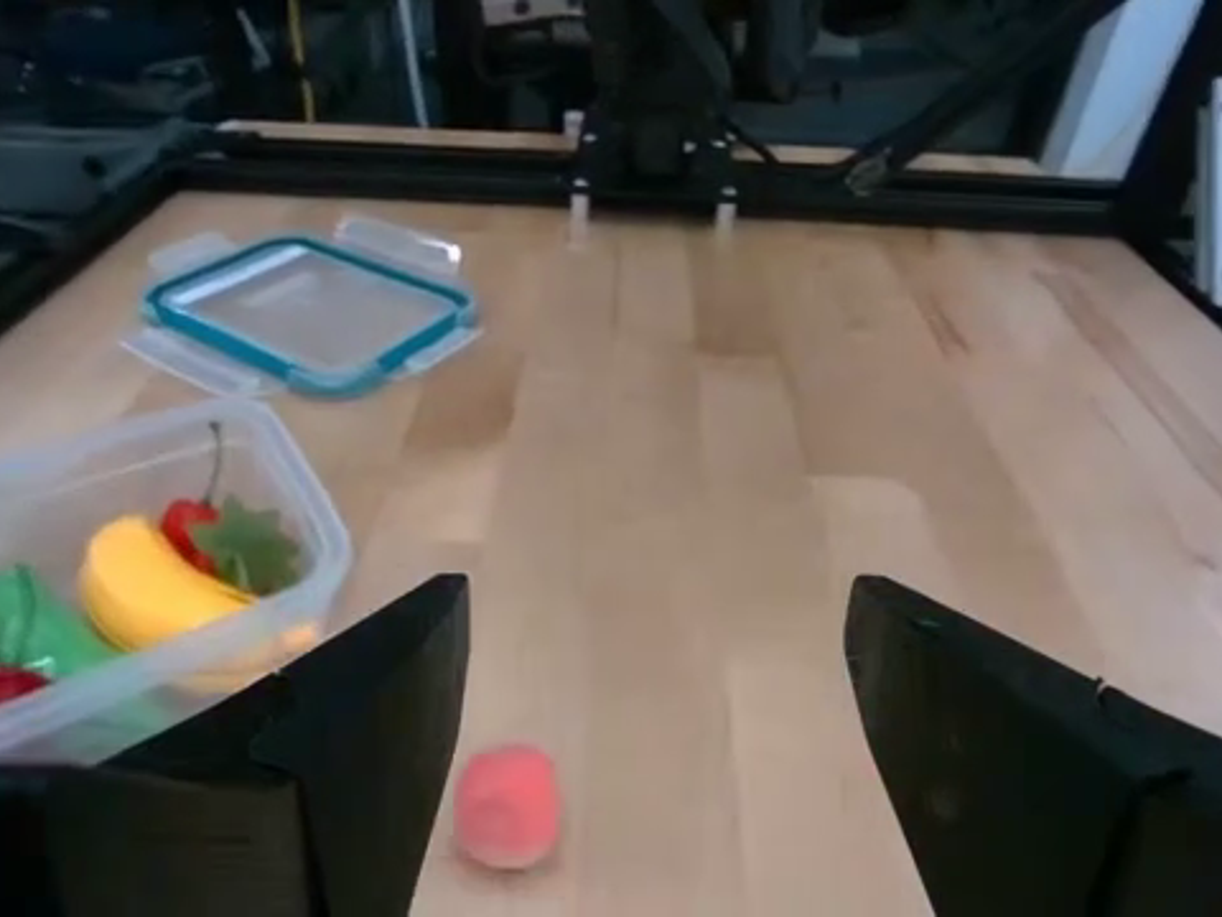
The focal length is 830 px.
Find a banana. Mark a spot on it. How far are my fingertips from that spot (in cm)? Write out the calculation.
Where the fingertips would meet: pixel (659, 611), depth ≈ 11.0 cm
Banana: pixel (154, 597), depth ≈ 26.2 cm
Ahead = object depth - fingertip depth = 26.2 - 11.0 = 15.2 cm
Right of the fingertips ≈ -14.7 cm
Down from the fingertips ≈ 2.3 cm
Total distance = √(ahead² + right² + down²) = √(15.2² + (-14.7)² + 2.3²) = 21.3 cm
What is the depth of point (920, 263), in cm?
56.4
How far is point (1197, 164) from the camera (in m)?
0.55
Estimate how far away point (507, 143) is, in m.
0.70
